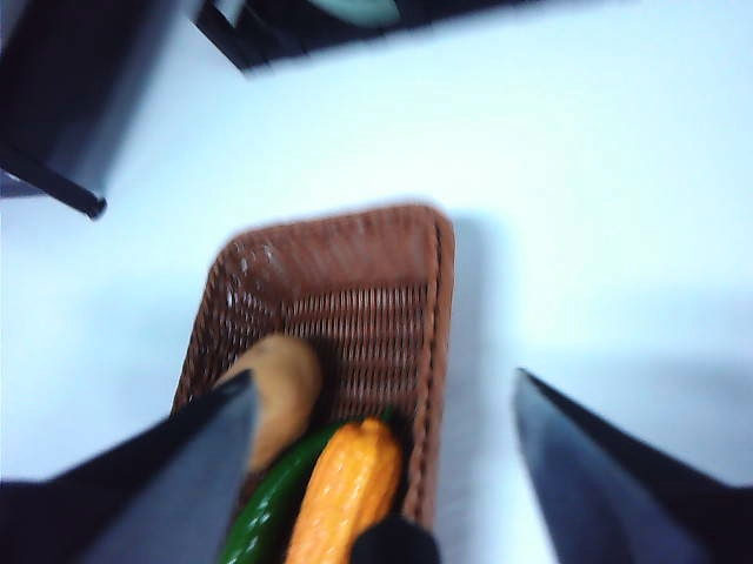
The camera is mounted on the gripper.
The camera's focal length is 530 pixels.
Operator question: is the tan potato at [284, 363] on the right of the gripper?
Nope

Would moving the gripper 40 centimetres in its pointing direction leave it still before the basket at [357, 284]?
Nope

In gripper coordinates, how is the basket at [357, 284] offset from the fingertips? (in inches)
left by 0.9 / down by 2.9 / forward by 10.3

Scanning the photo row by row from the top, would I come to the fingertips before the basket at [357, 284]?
Nope

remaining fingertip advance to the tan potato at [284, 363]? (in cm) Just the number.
18.5

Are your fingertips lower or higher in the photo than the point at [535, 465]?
Higher

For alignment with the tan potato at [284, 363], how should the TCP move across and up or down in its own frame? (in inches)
left by 2.5 / down by 3.8

